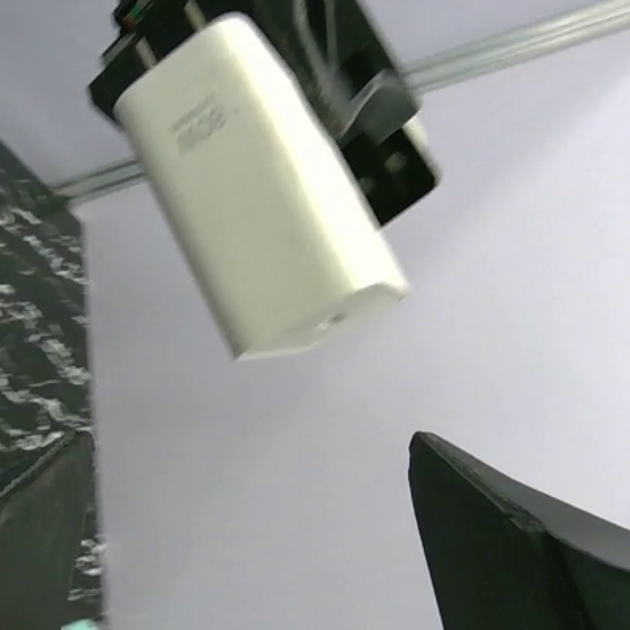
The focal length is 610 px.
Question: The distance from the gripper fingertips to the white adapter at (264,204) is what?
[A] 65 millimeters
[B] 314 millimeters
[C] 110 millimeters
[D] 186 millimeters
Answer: [A]

